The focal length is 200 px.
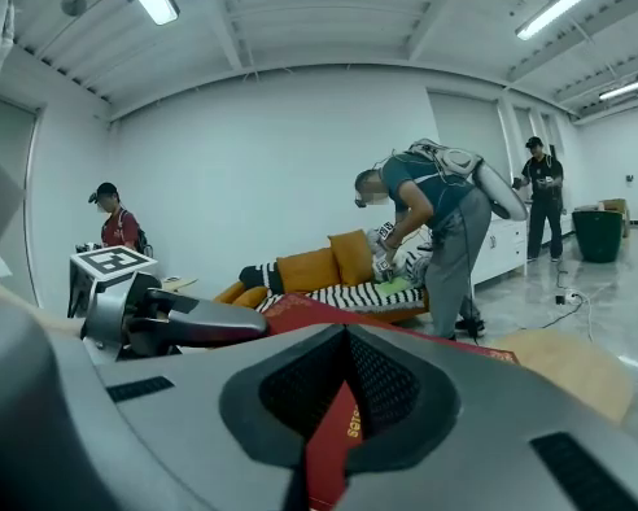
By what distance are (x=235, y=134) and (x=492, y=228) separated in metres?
2.77

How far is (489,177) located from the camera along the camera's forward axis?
2.441ft

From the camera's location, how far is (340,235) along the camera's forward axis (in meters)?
1.80

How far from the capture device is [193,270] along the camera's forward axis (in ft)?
6.50

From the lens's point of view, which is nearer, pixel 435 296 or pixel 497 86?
pixel 435 296

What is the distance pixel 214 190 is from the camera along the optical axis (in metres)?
1.85

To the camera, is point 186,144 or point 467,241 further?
point 186,144

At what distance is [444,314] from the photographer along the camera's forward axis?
997 mm

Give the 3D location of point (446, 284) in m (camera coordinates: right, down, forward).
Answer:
(0.692, 0.179, 0.942)

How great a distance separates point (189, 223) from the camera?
6.235ft

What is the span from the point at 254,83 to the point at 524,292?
3566mm

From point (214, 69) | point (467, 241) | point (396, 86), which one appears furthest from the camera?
point (396, 86)

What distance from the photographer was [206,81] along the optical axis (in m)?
1.49

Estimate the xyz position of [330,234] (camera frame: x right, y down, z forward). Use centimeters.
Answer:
(10.6, -20.9, 191.9)

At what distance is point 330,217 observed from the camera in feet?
6.21

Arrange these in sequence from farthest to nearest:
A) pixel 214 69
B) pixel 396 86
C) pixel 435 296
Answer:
pixel 396 86, pixel 214 69, pixel 435 296

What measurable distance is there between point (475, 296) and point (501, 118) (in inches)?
111.77

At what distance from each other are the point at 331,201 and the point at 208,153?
1407 millimetres

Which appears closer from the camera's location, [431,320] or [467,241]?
[467,241]

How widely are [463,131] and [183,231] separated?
11.634ft

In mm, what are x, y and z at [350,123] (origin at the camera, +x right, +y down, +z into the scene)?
(302, -1361, 1731)

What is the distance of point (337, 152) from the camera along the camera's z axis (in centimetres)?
178.5

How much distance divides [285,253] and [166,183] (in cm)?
155.5
